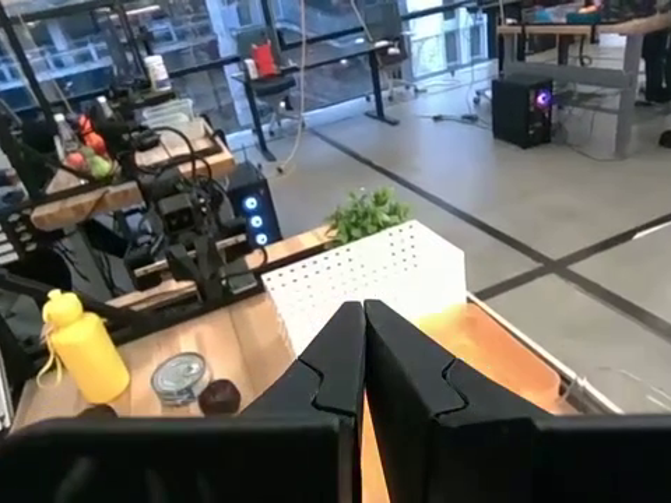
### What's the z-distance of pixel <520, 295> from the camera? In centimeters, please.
211.0 centimeters.

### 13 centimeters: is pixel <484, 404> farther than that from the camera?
No.

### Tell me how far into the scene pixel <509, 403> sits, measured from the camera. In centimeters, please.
6.3 centimeters from the camera.

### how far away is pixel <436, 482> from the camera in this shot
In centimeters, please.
I'd estimate 6.2 centimeters.

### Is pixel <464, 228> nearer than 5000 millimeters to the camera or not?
Yes.

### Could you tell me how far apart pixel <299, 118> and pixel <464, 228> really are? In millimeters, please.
Straight line: 2586 millimeters.

